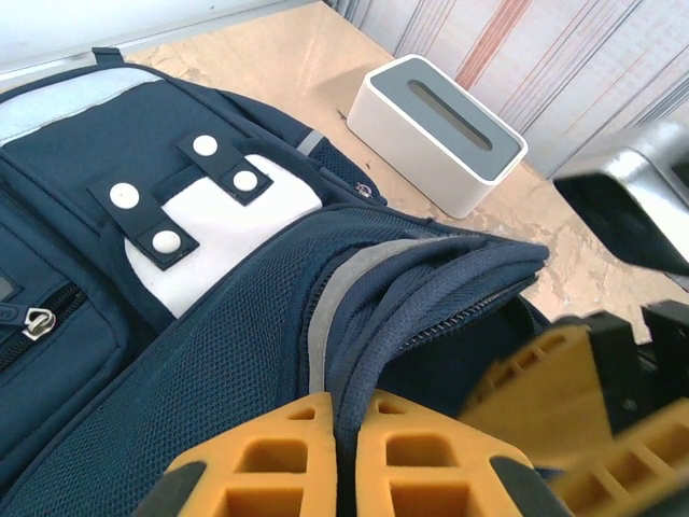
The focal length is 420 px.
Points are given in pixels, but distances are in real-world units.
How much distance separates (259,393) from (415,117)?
1.183 ft

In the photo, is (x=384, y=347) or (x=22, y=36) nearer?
(x=384, y=347)

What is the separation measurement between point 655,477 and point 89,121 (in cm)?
30.5

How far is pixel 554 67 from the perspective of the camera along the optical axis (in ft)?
1.814

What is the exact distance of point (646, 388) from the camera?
0.500 feet

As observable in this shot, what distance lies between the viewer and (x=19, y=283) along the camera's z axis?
194mm

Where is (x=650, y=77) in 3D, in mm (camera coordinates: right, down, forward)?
(376, -216, 502)

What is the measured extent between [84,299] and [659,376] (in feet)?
0.803

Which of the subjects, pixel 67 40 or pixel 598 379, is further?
pixel 67 40

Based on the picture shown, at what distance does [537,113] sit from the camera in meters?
0.596

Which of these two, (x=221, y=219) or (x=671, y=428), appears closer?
(x=671, y=428)

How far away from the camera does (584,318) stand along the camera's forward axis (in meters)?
0.168

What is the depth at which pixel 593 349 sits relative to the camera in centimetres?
15.4

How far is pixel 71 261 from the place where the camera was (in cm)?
20.5

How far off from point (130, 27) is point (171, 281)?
432 millimetres

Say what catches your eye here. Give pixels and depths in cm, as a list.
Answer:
- student bag (215, 355): 15.0 cm

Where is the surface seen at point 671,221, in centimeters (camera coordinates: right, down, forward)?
(9.2, -1.0, 11.5)

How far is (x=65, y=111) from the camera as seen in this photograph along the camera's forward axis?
251 mm
